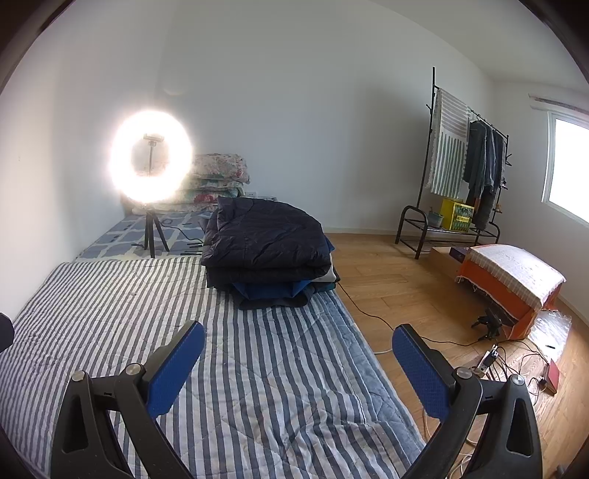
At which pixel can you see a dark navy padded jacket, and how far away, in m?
[265, 236], 0.460 m

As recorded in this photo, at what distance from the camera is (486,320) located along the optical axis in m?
0.781

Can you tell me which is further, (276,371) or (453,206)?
(453,206)

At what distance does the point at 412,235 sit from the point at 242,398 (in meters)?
2.179

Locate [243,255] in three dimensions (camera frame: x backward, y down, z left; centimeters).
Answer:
(-40.1, 2.9, 9.1)

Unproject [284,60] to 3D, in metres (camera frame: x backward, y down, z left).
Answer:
(-1.365, -1.373, 0.079)

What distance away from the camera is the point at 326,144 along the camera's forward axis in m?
1.697

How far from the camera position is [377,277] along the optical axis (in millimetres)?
1328

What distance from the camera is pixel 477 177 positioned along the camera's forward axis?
167.5 centimetres

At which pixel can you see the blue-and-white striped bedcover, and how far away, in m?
(147, 313), 0.387 m

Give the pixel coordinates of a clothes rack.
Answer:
[423,173]

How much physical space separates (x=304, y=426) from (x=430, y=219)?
198.1cm

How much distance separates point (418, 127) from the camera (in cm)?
176.4

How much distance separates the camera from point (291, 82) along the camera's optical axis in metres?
1.454

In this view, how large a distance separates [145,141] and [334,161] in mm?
1469

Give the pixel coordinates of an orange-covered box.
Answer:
(513, 280)

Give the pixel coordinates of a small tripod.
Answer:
[151, 162]

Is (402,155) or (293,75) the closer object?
(293,75)

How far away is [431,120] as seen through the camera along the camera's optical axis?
1585 mm

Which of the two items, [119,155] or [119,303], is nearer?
[119,303]

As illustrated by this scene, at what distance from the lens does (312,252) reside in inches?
17.10

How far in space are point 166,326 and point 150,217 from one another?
0.409 meters
